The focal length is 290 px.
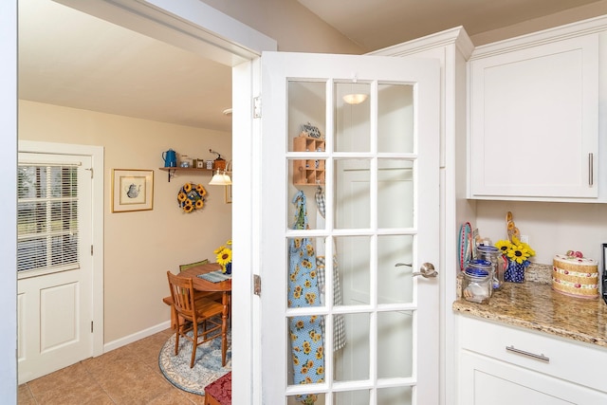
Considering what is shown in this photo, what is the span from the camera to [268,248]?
1228 mm

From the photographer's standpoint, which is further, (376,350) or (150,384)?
(150,384)

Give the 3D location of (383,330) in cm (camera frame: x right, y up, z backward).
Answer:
(39, -62, -139)

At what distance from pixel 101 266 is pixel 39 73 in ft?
6.45

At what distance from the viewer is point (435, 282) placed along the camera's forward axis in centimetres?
136

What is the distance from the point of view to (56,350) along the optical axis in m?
2.85

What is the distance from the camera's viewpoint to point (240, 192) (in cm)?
132

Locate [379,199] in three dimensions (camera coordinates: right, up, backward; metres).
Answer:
(0.36, 0.01, -1.35)

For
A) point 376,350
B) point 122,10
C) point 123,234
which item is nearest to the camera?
point 122,10

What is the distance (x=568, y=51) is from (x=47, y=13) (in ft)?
8.03

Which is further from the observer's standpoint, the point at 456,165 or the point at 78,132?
the point at 78,132

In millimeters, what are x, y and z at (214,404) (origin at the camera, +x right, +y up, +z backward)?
(-544, -1240, -1771)

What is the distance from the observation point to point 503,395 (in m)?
1.29

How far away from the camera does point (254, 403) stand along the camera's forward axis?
129cm

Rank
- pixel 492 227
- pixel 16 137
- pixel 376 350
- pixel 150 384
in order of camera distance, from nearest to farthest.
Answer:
pixel 16 137 < pixel 376 350 < pixel 492 227 < pixel 150 384

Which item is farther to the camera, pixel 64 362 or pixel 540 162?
pixel 64 362

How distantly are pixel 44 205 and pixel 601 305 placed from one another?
417cm

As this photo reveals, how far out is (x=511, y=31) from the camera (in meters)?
1.76

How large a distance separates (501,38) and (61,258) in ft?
13.7

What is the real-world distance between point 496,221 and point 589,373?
901 millimetres

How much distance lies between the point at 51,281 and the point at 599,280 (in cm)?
426

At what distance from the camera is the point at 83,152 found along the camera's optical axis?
2.97 metres

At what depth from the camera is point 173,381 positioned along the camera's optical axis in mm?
2635
